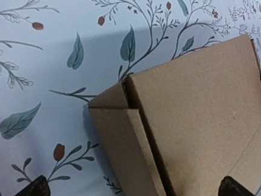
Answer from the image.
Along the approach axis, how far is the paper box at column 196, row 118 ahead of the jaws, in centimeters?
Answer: 3.6 cm.
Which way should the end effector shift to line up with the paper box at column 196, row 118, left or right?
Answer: Right.
